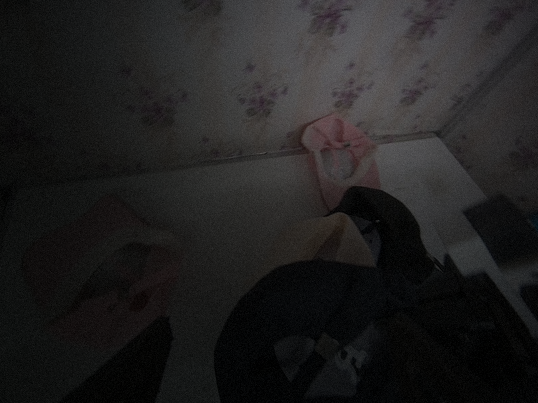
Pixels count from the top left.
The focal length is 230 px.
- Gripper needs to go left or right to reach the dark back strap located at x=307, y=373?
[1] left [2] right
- 2
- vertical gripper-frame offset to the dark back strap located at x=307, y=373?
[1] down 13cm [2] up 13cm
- 1
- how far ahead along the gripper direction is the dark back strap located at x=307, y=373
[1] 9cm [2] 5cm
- 2
